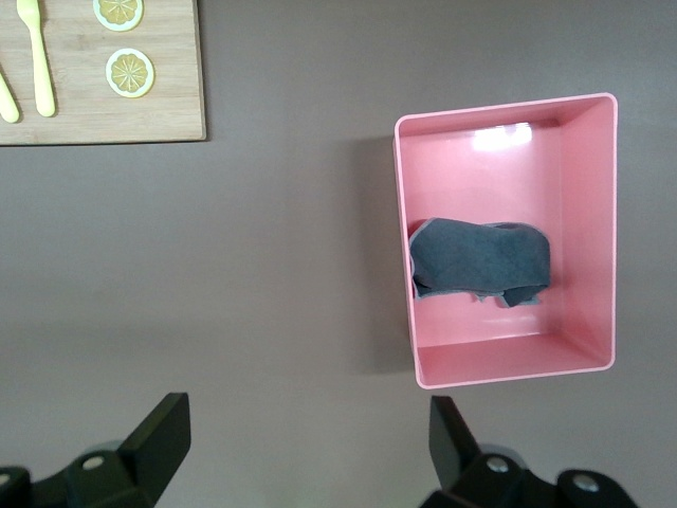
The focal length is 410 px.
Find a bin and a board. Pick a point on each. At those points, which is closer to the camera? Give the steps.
Bin: at (593, 138), depth ≈ 47.5 cm
Board: at (105, 115), depth ≈ 52.9 cm
Comparison: 47.5 < 52.9
Answer: bin
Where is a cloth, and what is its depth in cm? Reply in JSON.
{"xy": [478, 259], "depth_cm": 52.7}
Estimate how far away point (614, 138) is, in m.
0.44
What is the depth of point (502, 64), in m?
0.52
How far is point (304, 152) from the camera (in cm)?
54.6
